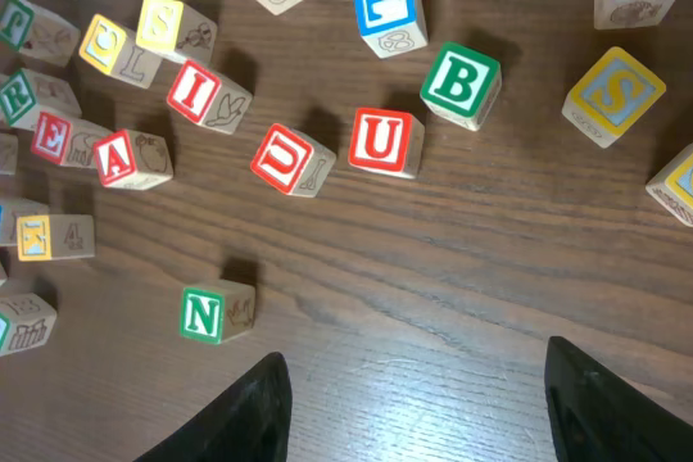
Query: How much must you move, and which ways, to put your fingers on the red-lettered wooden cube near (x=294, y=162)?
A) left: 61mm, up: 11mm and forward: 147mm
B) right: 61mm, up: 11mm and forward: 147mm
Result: A) left: 61mm, up: 11mm and forward: 147mm
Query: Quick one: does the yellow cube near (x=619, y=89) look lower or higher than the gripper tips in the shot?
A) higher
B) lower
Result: A) higher
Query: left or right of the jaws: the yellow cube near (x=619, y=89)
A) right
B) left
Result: A) right
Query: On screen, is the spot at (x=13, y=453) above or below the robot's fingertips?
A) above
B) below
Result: B) below
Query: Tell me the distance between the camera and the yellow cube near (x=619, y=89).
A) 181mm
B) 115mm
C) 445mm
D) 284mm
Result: A) 181mm
